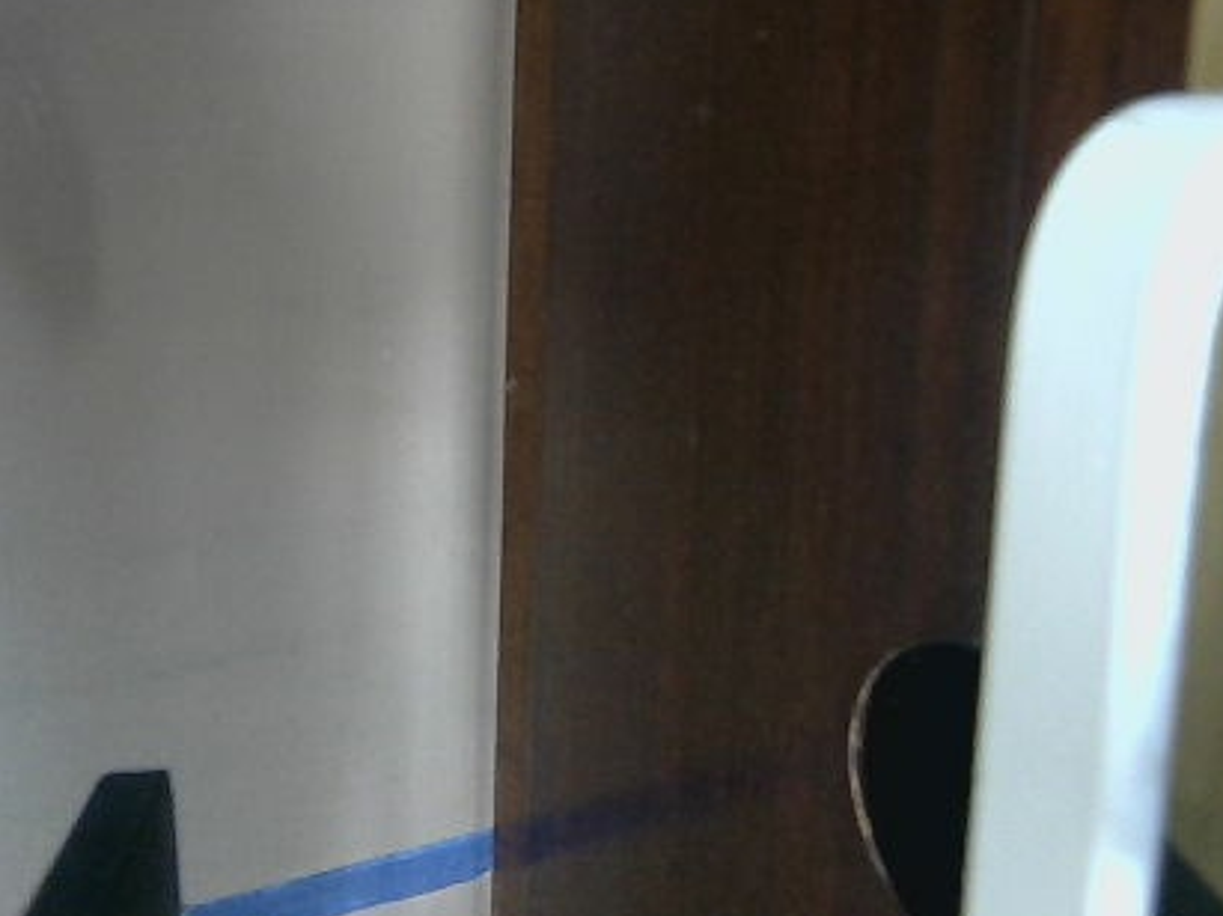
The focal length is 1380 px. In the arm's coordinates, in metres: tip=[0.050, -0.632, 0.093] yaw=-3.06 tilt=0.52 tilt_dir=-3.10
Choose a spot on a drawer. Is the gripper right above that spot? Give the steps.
Drawer: at (801, 176)
Spot straight below the gripper: (275, 564)
Error right in the picture ≈ 0.047 m
Error up in the picture ≈ 0.069 m
Picture right, in the arm's axes = (cos(yaw), sin(yaw)) = (cos(-3.06), sin(-3.06)) = (-0.997, -0.082)
Picture up, in the arm's axes = (-sin(yaw), cos(yaw)) = (0.082, -0.997)
Move = error right × picture right + error up × picture up = 0.047 × (-0.997, -0.082) + 0.069 × (0.082, -0.997) = (-0.041, -0.073) m
New position = tip + move = (0.050, -0.632) + (-0.041, -0.073) = (0.009, -0.705) m
Length of the move = √((-0.041)² + (-0.073)²) = 0.084 m
Lined up (within 0.02 m)? 0.084 ≥ 0.02, so no
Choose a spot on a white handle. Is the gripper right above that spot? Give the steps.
White handle: at (1114, 563)
Spot straight below the gripper: (275, 564)
Error right in the picture ≈ 0.008 m
Error up in the picture ≈ 0.045 m
Picture right, in the arm's axes = (cos(yaw), sin(yaw)) = (cos(-3.06), sin(-3.06)) = (-0.997, -0.082)
Picture up, in the arm's axes = (-sin(yaw), cos(yaw)) = (0.082, -0.997)
Move = error right × picture right + error up × picture up = 0.008 × (-0.997, -0.082) + 0.045 × (0.082, -0.997) = (-0.004, -0.046) m
New position = tip + move = (0.050, -0.632) + (-0.004, -0.046) = (0.046, -0.678) m
Length of the move = √((-0.004)² + (-0.046)²) = 0.046 m
Lined up (within 0.02 m)? 0.046 ≥ 0.02, so no
